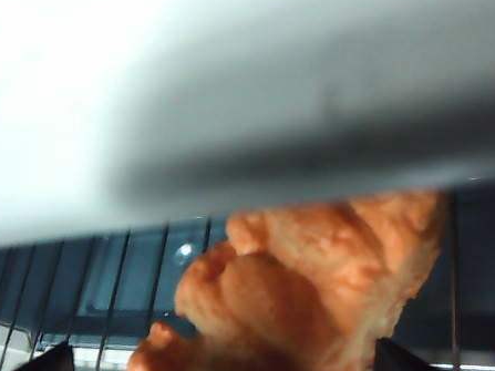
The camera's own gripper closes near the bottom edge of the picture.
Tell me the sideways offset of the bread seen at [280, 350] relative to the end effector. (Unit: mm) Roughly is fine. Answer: right by 12
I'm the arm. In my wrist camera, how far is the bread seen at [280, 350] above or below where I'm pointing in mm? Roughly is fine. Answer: up by 8
